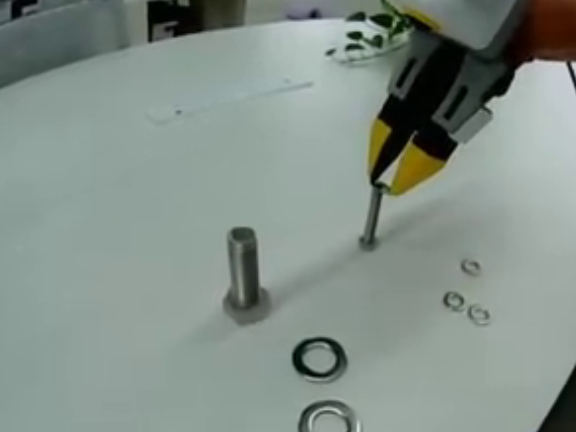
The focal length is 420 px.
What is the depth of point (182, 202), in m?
0.391
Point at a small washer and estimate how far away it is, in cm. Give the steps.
Pixel: (308, 346)
Endpoints: (292, 360), (346, 360)
Span in the image = 346 - 292 = 54 px
Actual span ≈ 3.5 cm
Distance = focal length * actual span / span in the image = 420 * 3.5 / 54 = 27.2 cm
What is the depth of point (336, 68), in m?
0.799
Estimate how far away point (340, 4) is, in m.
3.038
